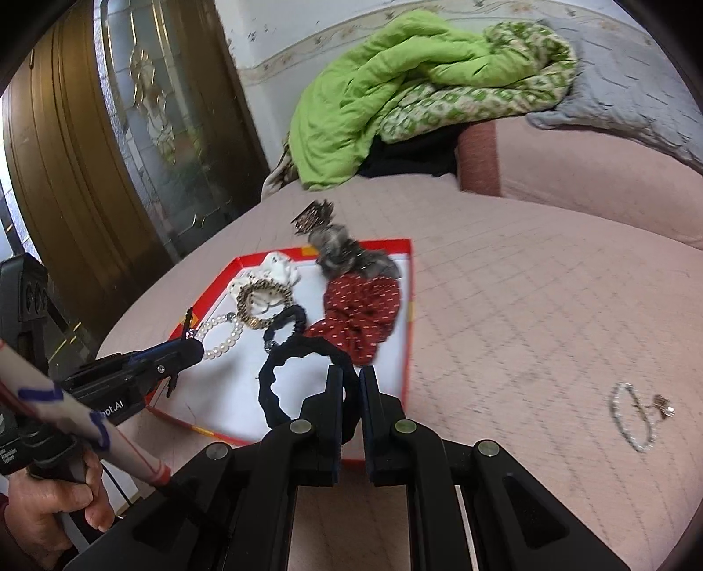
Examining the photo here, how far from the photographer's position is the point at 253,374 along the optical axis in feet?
0.775

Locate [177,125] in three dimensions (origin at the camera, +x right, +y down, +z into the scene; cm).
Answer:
(-63.2, -66.3, 69.6)

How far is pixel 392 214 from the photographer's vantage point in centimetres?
46.3

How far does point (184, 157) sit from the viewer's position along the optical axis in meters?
0.771

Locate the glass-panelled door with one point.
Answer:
(132, 132)

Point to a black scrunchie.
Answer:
(281, 382)

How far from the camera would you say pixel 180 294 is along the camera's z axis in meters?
0.417

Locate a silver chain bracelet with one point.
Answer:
(633, 413)

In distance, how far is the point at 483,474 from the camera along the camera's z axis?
2.20 inches

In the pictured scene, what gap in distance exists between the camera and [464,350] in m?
0.218

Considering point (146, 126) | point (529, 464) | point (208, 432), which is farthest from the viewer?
point (146, 126)

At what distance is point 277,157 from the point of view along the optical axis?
3.553 feet

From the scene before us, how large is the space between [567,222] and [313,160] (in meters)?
0.594

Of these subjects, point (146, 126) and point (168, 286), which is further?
point (146, 126)

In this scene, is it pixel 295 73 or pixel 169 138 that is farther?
pixel 295 73

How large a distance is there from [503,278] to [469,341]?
0.107 meters

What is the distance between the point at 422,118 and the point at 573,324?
0.529m

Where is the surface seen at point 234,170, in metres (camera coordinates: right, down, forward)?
(-0.474, -0.560, 0.968)

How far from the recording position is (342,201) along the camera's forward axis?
21.87 inches

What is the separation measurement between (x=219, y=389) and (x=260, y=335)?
0.240 feet
